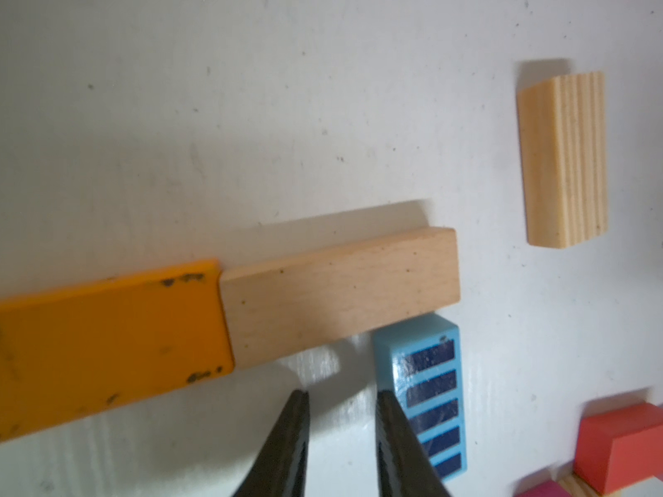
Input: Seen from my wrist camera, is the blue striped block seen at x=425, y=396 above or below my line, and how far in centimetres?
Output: 0.4 cm up
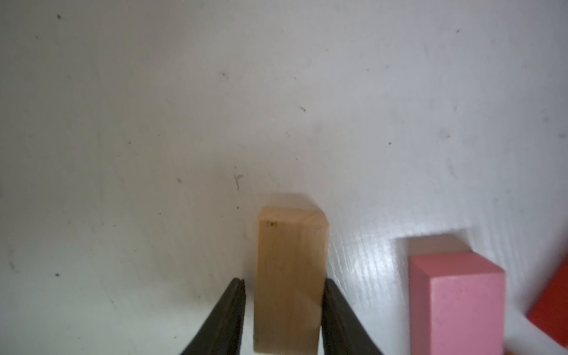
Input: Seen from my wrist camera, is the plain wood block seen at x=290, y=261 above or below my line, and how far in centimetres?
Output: 2.6 cm up
